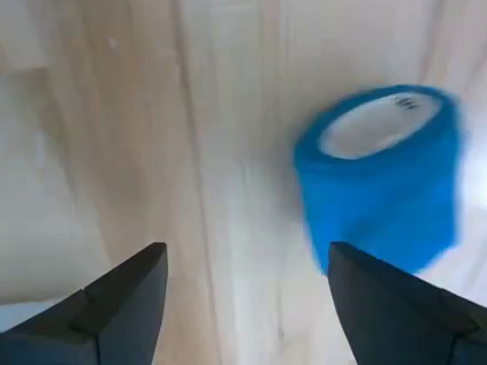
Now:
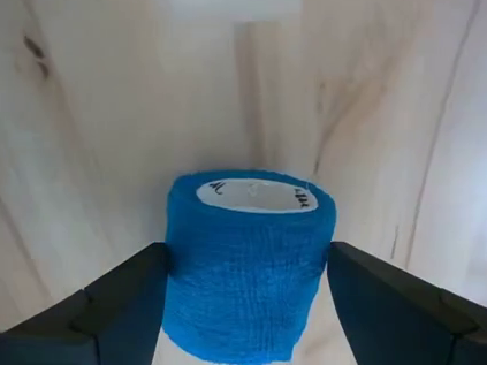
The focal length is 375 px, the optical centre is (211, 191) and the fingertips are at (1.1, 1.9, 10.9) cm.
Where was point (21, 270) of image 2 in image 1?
[188, 185]
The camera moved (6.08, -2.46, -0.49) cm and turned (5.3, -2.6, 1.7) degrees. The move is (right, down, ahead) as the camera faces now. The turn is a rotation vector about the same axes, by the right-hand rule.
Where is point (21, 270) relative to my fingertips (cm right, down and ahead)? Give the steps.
Same point in image 1: (188, 185)
Lens distortion: small
Corrected for the turn = (188, 185) rotated by (-5.3, 2.6, -1.7) degrees = (205, 220)
Shift in x = 205 − 21 = 184 px
Pixels from centre = 205 − 211 = -6 px
Depth = (focal length × move right − pixels from centre × move ahead) / shift = (375 × 6.08 − (-6) × (-0.49)) / 184 = (2280 − 2.94) / 184 = 2277.06 / 184 = 12.4 cm
Right of the camera = (x − centre x) × depth / focal length = (21 − 211) × 12.4 / 375 = -6.3 cm
Down from the camera = (y − centre y) × depth / focal length = (270 − 191) × 12.4 / 375 = 2.6 cm
Offset = (right, down, depth) − fingertips = (-6.3, 2.6, 12.4) − (1.1, 1.9, 10.9) = (-7.4, 0.7, 1.5) cm
Between the fingers? no
